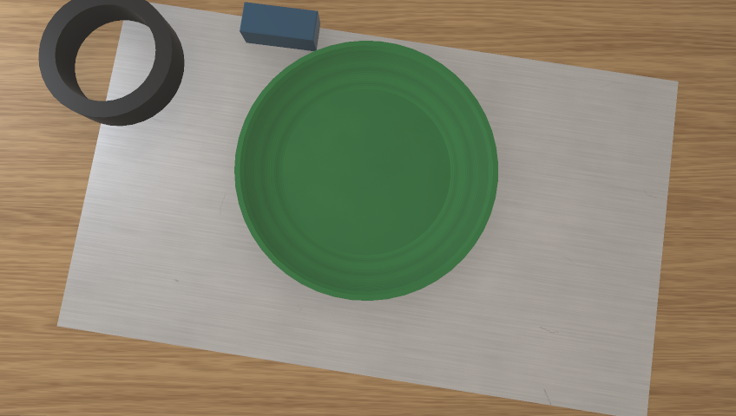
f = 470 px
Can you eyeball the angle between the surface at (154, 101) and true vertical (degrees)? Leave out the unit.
1
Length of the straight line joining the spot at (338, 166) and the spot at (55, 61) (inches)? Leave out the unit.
9
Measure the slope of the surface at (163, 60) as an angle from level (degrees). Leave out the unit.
0
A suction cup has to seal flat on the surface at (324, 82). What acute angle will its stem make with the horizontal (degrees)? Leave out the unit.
67
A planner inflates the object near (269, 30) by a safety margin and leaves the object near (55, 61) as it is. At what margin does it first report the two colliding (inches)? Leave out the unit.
2
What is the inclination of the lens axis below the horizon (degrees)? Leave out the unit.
84
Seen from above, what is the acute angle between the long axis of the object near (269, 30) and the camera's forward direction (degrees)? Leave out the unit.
83
